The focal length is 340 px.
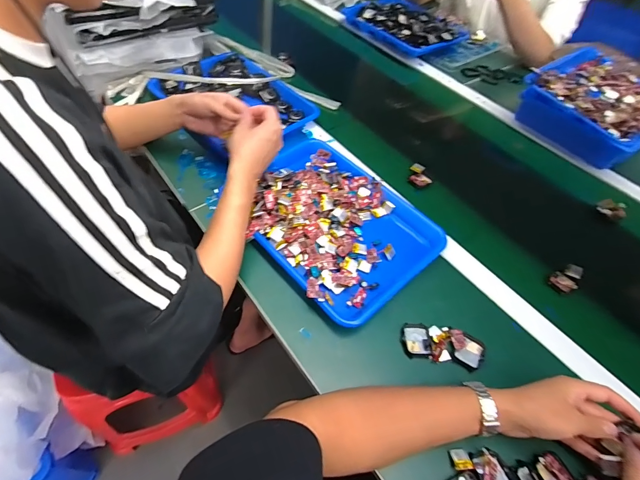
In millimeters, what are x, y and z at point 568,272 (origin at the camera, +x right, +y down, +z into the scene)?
(385, 51, 570)

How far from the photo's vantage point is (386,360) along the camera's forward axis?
0.489 meters

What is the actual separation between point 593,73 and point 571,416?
0.821 m

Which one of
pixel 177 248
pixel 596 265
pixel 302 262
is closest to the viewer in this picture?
pixel 177 248

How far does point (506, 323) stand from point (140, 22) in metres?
0.845

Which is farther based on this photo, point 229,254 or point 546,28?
point 546,28

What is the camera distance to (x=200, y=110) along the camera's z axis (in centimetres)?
58.0

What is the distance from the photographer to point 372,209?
60.5 centimetres

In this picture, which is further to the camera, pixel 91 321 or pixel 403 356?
pixel 403 356

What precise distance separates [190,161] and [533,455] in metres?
0.666

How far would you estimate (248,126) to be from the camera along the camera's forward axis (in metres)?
0.509

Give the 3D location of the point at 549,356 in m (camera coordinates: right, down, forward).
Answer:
(0.308, 0.158, 0.491)

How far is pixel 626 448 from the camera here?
0.380 m

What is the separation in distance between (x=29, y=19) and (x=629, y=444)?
0.710 meters

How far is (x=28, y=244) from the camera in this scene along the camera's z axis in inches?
10.08

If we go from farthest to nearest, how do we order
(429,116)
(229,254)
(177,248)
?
(429,116)
(229,254)
(177,248)

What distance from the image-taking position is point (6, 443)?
658 mm

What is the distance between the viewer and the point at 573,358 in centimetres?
51.2

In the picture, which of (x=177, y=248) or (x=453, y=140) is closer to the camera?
(x=177, y=248)

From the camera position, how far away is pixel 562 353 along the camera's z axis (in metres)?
0.521

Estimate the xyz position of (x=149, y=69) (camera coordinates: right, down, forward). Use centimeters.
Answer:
(-38.6, -38.2, 74.7)

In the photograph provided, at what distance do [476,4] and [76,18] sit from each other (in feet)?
3.532

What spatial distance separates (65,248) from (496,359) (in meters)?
0.509
